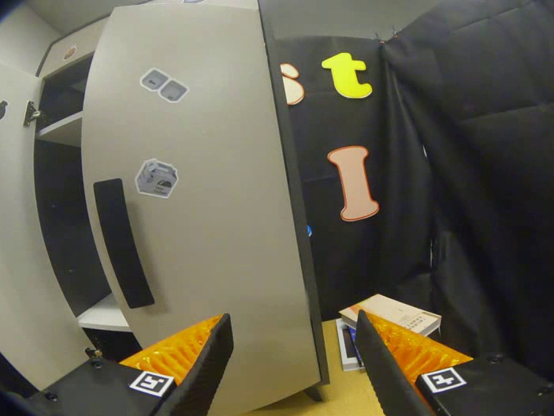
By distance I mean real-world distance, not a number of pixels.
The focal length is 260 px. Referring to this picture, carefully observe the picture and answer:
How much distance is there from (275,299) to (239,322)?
6.2 centimetres

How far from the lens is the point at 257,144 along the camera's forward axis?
1.006ft

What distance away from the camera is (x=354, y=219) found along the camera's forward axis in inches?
35.43

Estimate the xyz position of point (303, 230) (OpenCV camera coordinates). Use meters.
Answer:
(0.035, 0.035, 0.335)

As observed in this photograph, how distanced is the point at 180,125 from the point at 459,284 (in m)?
1.061

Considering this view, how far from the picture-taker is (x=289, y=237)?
0.328 metres

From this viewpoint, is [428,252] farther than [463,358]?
Yes

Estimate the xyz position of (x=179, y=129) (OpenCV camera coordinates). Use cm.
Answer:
(-11.5, -10.5, 26.6)

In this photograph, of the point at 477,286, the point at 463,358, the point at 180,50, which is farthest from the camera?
the point at 477,286

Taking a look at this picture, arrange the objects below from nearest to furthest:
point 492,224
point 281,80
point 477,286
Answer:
point 281,80 → point 492,224 → point 477,286

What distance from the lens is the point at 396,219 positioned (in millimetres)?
948

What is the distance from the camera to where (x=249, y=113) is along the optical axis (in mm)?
301

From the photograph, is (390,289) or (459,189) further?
(390,289)

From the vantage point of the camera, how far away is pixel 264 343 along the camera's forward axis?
0.319 meters

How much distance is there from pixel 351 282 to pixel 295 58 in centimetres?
105.5

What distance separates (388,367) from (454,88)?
3.006ft

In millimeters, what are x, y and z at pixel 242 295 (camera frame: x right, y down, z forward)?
(-46, 128, 305)

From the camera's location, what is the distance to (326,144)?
87.6cm

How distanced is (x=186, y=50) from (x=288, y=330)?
18.53 inches

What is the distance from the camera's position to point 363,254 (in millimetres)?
917

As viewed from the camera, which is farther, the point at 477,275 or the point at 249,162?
the point at 477,275

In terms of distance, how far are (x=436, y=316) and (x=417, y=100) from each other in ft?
2.946

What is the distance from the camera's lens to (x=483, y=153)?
21.88 inches
